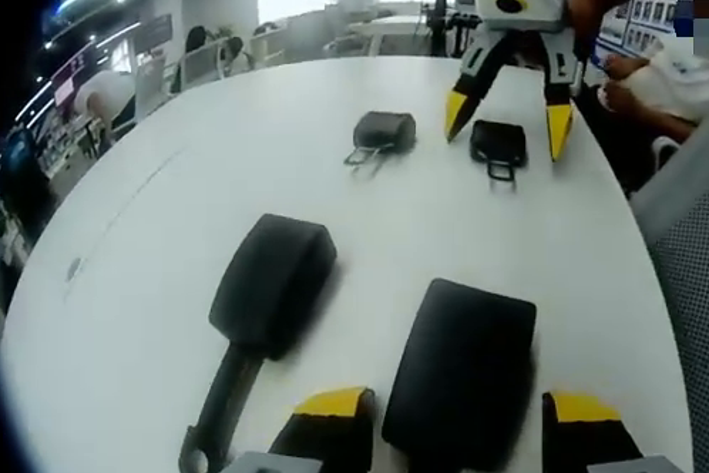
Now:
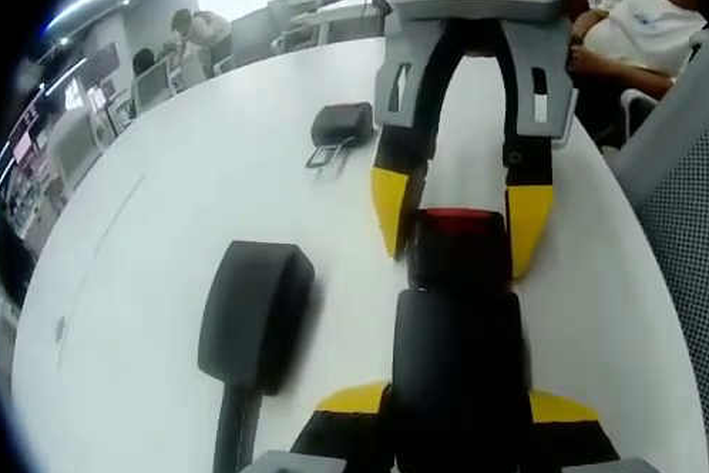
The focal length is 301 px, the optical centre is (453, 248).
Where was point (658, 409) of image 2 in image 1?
[646, 436]
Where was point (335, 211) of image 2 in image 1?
[365, 207]
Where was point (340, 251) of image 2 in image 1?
[364, 243]
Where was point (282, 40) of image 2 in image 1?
[334, 45]
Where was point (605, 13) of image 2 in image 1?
[647, 61]
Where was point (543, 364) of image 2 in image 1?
[538, 373]
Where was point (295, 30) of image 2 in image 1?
[348, 37]
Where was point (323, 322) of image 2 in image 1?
[337, 303]
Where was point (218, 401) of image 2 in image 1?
[220, 356]
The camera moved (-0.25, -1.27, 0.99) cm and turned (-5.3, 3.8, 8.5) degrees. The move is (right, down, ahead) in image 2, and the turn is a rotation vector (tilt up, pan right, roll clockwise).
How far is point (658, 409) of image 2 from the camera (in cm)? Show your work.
Same point in image 1: (646, 436)
Lens distortion: too large to triangulate
Depth by eye ≈ 11.2 cm
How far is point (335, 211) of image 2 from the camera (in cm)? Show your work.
Same point in image 1: (365, 207)
Lens distortion: too large to triangulate
Depth by eye ≈ 19.1 cm
